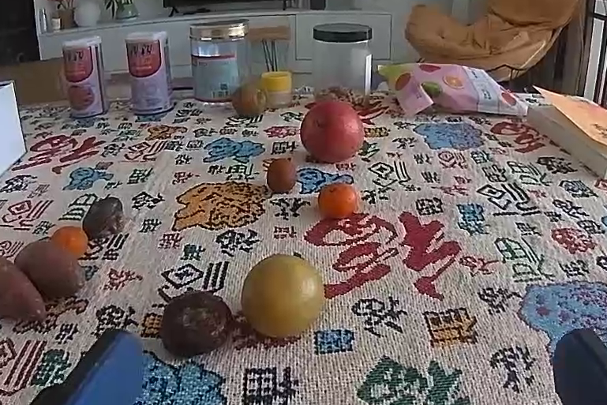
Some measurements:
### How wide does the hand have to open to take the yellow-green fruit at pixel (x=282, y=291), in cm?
Looks like 4.8 cm.

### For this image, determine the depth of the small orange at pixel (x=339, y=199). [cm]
Approximately 41.4 cm.

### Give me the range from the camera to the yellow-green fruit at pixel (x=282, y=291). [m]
0.275 m.

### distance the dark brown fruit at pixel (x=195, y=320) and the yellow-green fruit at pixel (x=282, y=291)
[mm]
About 56 mm.

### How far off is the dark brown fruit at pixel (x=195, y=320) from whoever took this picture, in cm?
The camera is 27.0 cm from the dark brown fruit at pixel (x=195, y=320).

